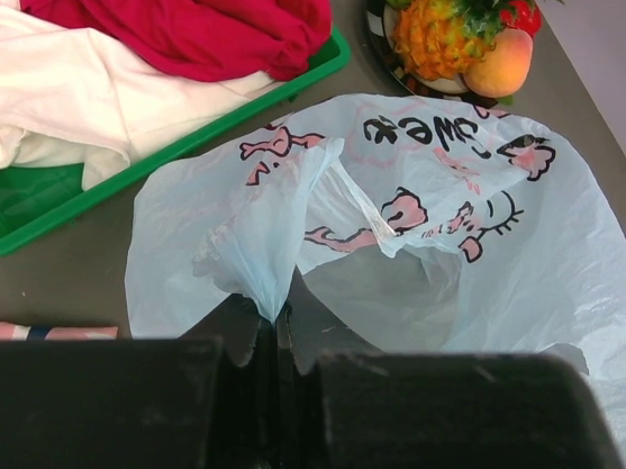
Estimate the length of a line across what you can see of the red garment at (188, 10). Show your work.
Actual size ≈ 27.5 cm
Opposite edges: (24, 10), (329, 10)
Apparent size = 329 - 24 = 305 px
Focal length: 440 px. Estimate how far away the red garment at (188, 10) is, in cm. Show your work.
Depth = focal length × actual size / apparent size = 440 × 27.5 / 305 = 39.7 cm
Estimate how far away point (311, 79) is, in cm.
41.9
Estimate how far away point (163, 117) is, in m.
0.397
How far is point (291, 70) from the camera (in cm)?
42.5
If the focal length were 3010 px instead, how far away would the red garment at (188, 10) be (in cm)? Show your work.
Depth = focal length × actual size / apparent size = 3010 × 27.5 / 305 = 271.4 cm
